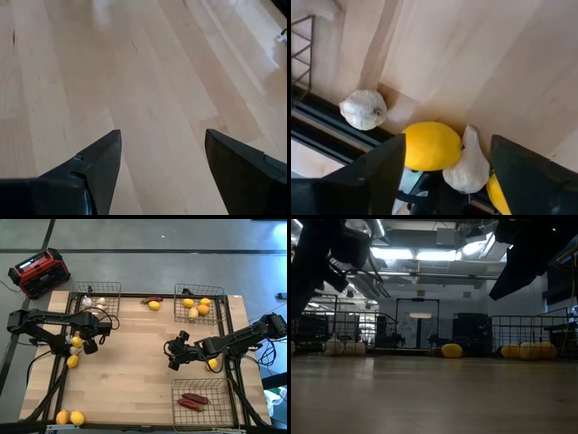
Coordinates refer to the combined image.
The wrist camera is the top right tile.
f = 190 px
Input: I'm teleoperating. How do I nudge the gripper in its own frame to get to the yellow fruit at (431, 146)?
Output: left: 0.6 cm, down: 3.5 cm, forward: 5.6 cm
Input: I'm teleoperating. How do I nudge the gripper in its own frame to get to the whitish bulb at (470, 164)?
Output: right: 3.1 cm, down: 5.9 cm, forward: 6.2 cm
